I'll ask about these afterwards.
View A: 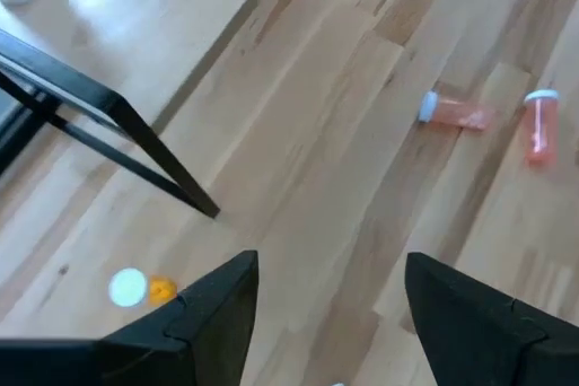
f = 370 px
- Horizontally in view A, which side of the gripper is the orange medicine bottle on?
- right
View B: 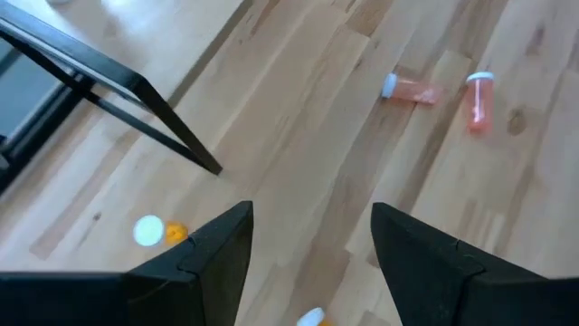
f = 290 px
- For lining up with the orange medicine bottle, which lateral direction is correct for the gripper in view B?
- right
